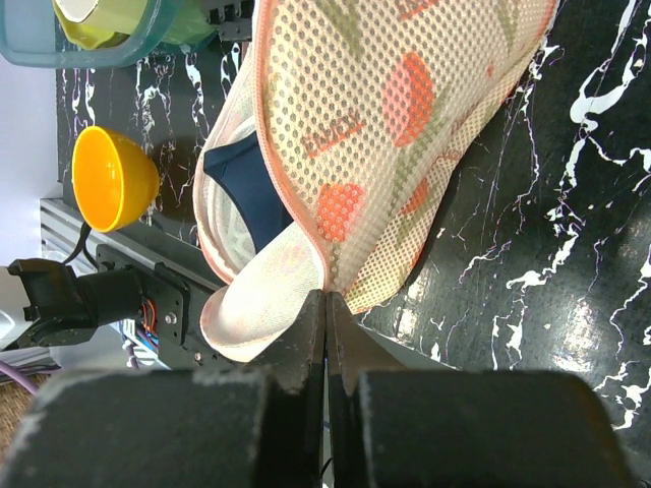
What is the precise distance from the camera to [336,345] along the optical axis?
92 mm

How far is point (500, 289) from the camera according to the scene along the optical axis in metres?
0.253

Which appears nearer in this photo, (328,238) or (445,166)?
(328,238)

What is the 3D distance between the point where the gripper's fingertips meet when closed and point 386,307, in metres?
0.163

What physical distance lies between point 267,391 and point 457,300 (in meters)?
0.253

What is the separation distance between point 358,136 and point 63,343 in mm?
429

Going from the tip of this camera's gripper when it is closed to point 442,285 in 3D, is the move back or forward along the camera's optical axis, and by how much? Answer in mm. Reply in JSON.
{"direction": "forward", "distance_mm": 126}

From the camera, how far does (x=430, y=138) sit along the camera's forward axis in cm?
15.5

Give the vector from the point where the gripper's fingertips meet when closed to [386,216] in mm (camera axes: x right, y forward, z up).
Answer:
(23, 3, 32)

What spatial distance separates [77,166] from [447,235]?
1.361ft

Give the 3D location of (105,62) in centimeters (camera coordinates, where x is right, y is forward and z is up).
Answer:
(-18.8, 33.0, 15.6)

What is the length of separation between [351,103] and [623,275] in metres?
0.186

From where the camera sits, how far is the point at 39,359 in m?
0.710

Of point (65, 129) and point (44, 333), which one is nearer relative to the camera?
point (44, 333)

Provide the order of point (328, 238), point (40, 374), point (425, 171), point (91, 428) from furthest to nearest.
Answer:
point (40, 374), point (425, 171), point (328, 238), point (91, 428)

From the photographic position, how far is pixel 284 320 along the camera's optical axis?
18.5cm

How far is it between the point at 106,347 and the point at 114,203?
25.1cm

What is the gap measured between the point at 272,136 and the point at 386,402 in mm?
103

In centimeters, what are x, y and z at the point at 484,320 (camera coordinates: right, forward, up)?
(10.3, 26.2, -4.8)

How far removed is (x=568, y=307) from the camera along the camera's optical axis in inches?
9.16

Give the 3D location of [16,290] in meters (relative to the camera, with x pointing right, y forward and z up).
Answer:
(-0.290, 0.365, -0.039)

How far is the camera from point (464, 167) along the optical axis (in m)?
0.256

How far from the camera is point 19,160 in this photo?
61.9 centimetres

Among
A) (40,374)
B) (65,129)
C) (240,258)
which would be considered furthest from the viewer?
(40,374)

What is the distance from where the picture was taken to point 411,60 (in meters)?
0.137

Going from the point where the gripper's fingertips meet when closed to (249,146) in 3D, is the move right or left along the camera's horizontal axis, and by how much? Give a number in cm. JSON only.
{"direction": "left", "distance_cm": 5.7}

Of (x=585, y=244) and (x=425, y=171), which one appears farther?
(x=585, y=244)
